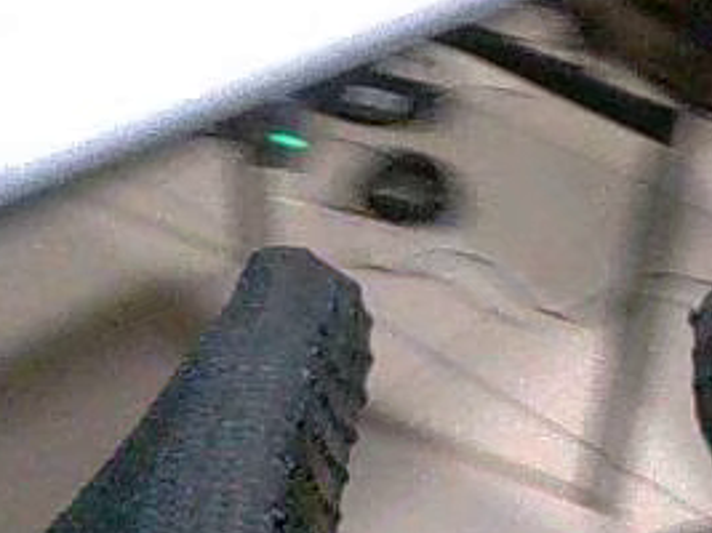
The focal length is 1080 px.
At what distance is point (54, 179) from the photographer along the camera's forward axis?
1.308 feet

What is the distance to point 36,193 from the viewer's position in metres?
0.393

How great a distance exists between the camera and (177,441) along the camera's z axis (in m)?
0.072

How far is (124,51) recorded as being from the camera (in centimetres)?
48.3

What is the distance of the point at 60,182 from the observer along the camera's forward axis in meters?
0.400

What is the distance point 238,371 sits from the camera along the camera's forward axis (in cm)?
7.9
